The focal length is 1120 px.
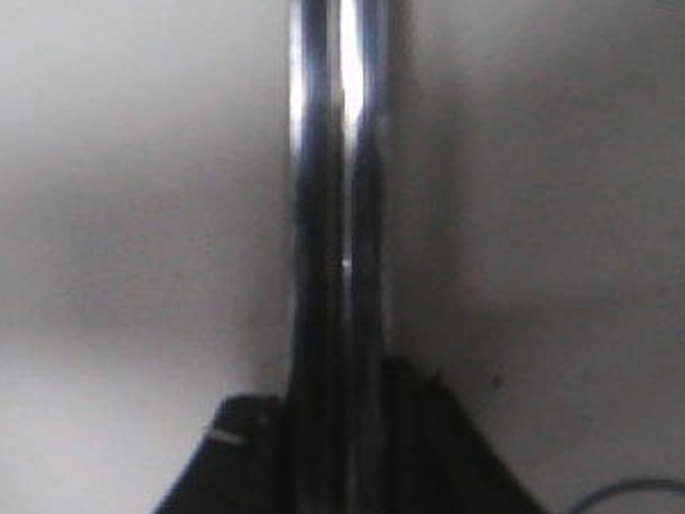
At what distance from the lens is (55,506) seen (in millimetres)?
136

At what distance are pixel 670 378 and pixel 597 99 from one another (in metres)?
0.032

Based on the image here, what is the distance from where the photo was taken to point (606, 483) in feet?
0.421

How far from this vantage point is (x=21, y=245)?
123 mm

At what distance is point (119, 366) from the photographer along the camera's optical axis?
128mm

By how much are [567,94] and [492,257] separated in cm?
1.9

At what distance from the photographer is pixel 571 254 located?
0.387ft

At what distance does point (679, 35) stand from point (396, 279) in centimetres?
3.8

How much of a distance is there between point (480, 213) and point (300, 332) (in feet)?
0.074

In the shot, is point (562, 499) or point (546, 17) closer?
point (546, 17)

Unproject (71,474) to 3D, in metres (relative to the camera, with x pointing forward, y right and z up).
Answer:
(0.134, -0.032, -0.025)

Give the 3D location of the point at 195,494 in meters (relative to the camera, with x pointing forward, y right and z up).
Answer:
(0.093, -0.012, -0.019)

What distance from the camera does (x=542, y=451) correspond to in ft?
0.418

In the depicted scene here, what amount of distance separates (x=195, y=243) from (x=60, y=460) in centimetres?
3.3

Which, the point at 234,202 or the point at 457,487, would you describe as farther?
the point at 234,202

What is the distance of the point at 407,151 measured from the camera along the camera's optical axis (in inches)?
4.53

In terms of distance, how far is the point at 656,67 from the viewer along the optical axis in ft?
0.359

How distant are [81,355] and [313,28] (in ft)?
0.153

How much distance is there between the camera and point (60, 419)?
131mm

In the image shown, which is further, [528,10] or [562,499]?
[562,499]

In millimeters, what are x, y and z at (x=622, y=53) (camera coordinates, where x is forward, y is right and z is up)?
(109, 27, 20)
